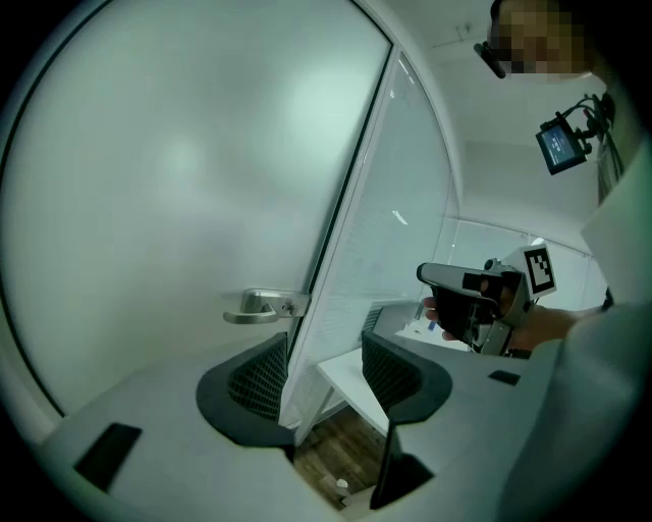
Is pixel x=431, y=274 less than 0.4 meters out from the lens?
Yes
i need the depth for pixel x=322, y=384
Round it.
0.43 meters
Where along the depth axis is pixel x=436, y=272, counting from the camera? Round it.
0.18 meters
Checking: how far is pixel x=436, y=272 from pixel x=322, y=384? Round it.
0.50 meters
